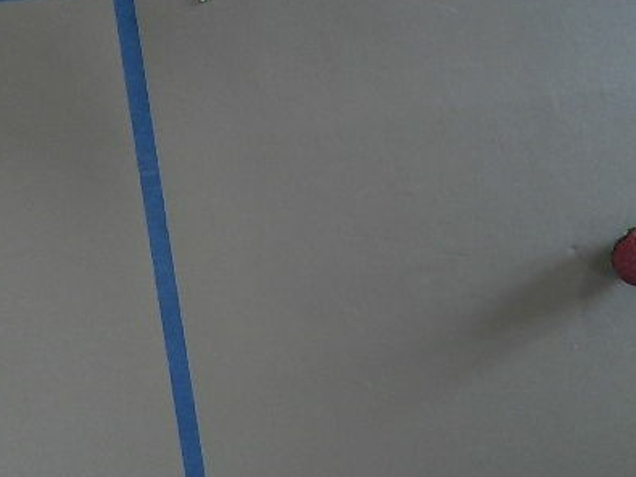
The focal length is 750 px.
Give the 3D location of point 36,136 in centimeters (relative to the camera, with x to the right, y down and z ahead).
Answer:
(-13.4, -4.9, 35.7)

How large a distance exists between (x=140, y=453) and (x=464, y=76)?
0.246 metres

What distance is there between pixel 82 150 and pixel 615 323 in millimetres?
281

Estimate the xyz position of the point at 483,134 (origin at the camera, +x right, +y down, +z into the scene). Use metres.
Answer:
(0.083, -0.052, 0.374)

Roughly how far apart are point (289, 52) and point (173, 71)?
0.056 meters

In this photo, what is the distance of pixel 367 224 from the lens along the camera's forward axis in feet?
1.221

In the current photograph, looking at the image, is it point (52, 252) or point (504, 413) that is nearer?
point (52, 252)

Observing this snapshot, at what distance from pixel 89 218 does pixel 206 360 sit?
0.089 m

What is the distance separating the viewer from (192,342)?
1.208 ft

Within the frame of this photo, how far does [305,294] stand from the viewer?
372 mm

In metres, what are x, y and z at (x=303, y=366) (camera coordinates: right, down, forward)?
(-0.007, 0.064, 0.374)

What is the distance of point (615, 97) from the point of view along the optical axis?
37.9 cm

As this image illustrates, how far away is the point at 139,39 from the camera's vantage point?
35.8cm

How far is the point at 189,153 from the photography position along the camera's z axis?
0.363 meters

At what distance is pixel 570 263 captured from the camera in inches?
15.04

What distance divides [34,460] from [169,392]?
74mm

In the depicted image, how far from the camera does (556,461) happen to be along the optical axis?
0.387m

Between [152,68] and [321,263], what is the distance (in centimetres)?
12.4

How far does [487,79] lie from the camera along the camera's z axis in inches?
14.68
